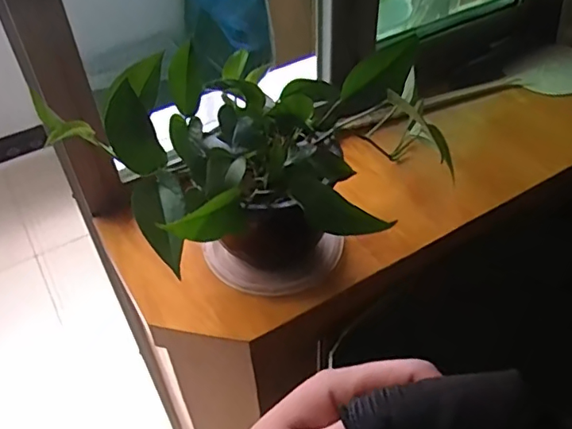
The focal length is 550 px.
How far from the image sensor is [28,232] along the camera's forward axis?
188.6cm

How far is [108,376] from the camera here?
217.2 cm

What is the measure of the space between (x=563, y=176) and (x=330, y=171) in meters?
0.394

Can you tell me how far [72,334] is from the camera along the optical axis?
2.029 metres

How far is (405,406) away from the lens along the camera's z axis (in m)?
0.216

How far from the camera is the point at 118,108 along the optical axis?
525 millimetres

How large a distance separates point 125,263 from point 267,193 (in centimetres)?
22.9

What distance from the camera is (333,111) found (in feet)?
1.989

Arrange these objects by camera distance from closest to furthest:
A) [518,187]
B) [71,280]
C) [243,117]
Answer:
1. [243,117]
2. [518,187]
3. [71,280]

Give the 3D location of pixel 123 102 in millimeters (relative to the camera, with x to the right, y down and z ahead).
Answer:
(-155, -106, 527)

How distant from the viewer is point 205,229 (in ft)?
1.596

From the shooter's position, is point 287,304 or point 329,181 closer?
point 329,181

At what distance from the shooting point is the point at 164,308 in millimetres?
645

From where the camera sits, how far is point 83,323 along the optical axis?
79.89 inches

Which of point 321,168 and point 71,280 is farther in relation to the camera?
point 71,280

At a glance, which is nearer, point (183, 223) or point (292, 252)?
point (183, 223)

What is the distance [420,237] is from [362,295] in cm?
10.7

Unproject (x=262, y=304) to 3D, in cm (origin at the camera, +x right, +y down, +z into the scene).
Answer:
(-2.8, 10.6, 65.3)

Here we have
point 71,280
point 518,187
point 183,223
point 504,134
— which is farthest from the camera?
point 71,280

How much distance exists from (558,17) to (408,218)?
57.4 cm

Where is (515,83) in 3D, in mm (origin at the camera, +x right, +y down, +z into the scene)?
(393, -223, 946)

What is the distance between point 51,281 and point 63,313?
141mm

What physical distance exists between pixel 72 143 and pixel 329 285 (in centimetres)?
34.4
